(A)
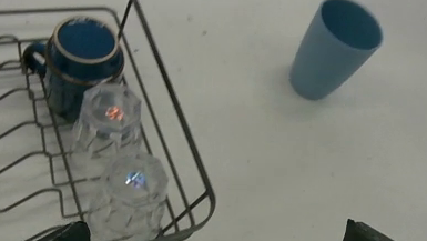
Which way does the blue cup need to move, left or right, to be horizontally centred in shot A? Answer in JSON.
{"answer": "left"}
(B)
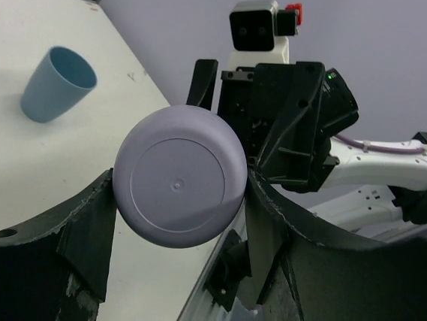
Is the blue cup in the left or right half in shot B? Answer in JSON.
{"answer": "left"}
